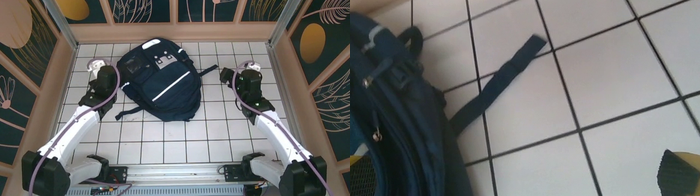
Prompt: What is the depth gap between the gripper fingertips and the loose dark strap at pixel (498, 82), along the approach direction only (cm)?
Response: 23.9 centimetres

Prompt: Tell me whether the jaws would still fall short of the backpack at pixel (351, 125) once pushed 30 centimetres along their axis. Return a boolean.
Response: false

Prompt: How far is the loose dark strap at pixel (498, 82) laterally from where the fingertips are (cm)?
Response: left: 1.6 centimetres

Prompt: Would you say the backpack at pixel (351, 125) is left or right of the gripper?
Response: left

